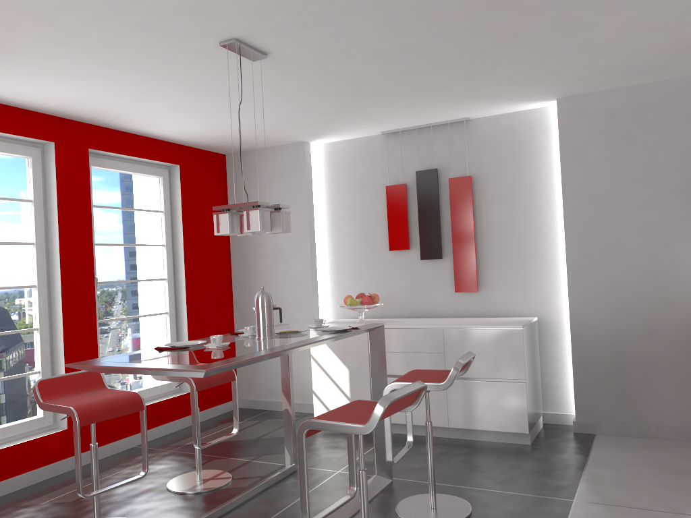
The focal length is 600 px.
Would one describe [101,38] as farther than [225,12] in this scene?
Yes

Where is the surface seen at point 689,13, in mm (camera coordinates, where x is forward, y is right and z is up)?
(3146, 1807, 1289)

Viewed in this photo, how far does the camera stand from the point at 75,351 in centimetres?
446

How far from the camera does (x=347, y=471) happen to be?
158 inches

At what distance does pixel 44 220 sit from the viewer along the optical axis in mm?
4434

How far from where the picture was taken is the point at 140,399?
10.7ft

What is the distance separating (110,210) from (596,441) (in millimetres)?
4208

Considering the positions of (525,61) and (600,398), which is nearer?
(525,61)

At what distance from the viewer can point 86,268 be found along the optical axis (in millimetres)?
4580

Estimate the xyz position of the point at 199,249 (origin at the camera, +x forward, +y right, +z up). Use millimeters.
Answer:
(5729, -1399, 87)

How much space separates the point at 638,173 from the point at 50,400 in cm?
417

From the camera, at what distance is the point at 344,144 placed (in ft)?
18.9

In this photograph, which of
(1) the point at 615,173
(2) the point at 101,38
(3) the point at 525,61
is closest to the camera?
(2) the point at 101,38

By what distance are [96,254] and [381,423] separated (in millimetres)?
2692

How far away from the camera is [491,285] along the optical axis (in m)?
5.13

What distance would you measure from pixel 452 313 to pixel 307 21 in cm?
306

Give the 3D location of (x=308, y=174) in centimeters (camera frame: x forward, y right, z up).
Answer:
(576, -35, 82)

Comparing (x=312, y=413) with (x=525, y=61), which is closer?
(x=525, y=61)

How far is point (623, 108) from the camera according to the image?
14.6 ft

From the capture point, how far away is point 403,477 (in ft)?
12.6

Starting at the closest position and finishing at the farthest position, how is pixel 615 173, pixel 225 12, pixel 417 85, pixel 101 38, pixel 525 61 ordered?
pixel 225 12
pixel 101 38
pixel 525 61
pixel 417 85
pixel 615 173

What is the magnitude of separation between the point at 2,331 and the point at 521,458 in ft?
12.0

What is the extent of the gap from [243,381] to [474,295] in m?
2.52
